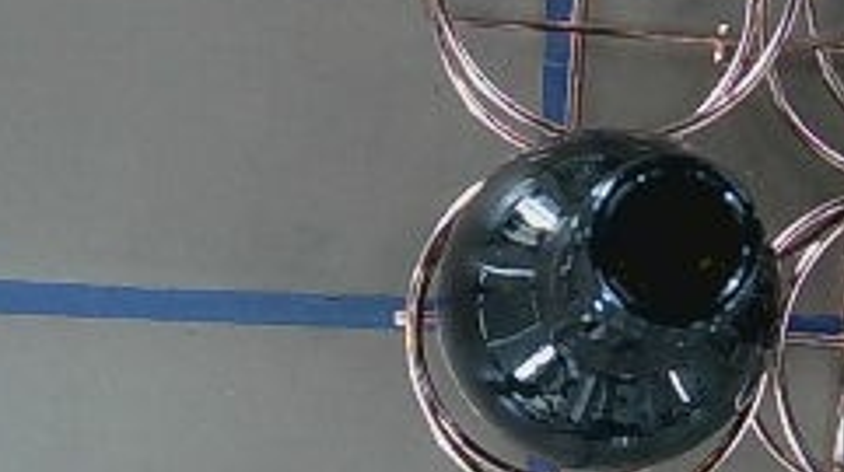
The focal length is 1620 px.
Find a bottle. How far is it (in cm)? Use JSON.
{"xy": [611, 270], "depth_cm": 23.7}
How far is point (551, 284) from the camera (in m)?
0.308
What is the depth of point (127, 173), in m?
0.484
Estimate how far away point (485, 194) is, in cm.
33.9
